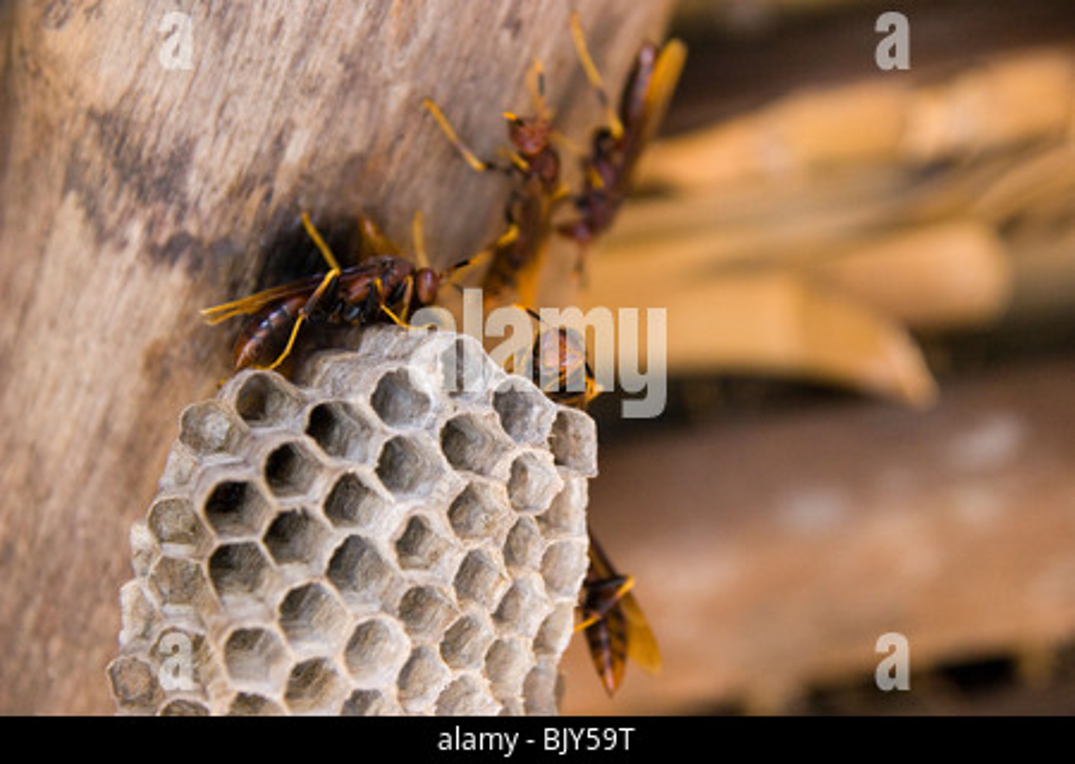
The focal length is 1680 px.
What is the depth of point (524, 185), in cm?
16.0
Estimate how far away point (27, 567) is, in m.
0.16
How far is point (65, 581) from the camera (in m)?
0.16
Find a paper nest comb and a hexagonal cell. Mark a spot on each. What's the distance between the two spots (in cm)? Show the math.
Paper nest comb: at (361, 543), depth ≈ 14.2 cm
Hexagonal cell: at (342, 430), depth ≈ 14.2 cm
Offset across the image ≈ 1.0 cm
Depth offset = 14.2 − 14.2 = 0.0 cm
Total distance = √(offset across the image² + depth offset²) = √(1.0² + 0.0²) = 1.0 cm
